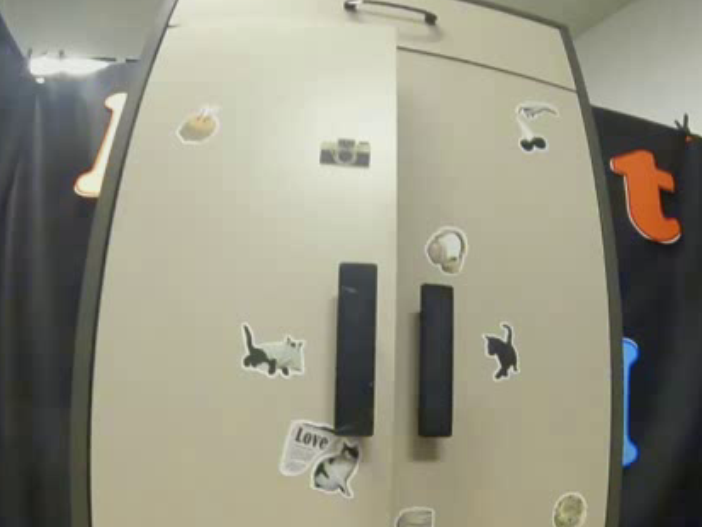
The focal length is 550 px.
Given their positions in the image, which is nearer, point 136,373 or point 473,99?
point 136,373

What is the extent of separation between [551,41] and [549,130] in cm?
17.1

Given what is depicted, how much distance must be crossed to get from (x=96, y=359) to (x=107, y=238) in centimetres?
11.5

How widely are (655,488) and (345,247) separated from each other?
1014 mm

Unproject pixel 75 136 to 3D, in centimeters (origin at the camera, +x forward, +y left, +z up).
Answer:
(102.4, 57.2, 33.0)

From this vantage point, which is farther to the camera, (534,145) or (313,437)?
(534,145)

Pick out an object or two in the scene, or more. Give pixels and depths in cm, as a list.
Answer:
- shoe cabinet (359, 351): 38.5 cm

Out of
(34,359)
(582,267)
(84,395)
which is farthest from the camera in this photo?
(34,359)

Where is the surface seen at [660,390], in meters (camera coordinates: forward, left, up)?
(1.041, -0.693, -0.290)

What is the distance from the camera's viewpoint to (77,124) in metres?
1.03

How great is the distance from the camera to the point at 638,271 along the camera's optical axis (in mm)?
1131

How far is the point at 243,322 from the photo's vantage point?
0.41m

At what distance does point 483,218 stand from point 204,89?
29.5 cm

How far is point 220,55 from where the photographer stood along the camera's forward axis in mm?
491

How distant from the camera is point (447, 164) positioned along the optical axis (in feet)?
1.69

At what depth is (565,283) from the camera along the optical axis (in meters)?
0.51

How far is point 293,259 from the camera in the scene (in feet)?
1.43

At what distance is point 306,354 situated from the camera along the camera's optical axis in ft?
1.35
